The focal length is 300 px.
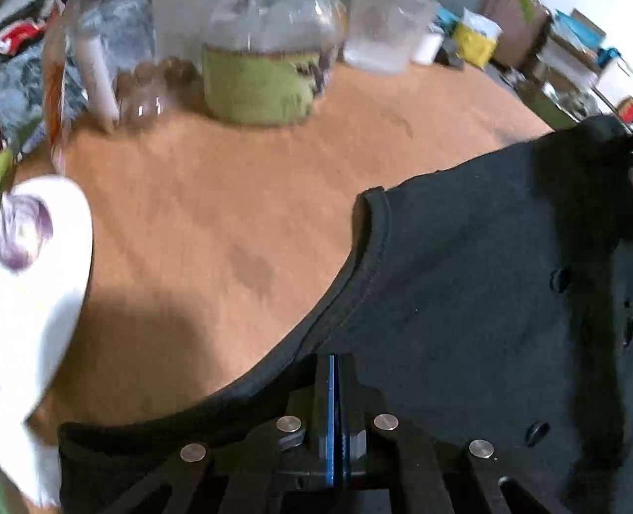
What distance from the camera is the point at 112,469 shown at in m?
0.091

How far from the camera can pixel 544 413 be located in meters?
0.127

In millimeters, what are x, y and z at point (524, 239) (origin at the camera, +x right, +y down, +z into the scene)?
(147, -16, 179)

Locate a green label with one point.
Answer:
(262,60)

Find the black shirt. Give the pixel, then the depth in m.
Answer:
(506, 320), 0.150 m

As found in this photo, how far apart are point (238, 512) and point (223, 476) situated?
1.7 cm

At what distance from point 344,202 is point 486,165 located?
0.127 metres

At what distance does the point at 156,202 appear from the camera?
0.164 m

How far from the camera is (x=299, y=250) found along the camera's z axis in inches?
6.37

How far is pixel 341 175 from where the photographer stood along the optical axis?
0.193 m

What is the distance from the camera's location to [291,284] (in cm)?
15.2

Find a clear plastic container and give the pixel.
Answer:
[385, 28]

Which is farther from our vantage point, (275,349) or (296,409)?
(275,349)

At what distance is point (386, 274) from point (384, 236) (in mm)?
22

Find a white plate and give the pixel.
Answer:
(38, 302)

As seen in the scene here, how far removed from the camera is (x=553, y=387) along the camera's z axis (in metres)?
0.134

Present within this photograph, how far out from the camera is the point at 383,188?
0.183 meters

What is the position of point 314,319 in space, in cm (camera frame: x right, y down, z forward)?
(-0.1, 2.9, 14.0)

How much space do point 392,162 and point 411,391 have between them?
0.156 meters

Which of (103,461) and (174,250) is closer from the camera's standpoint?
(103,461)
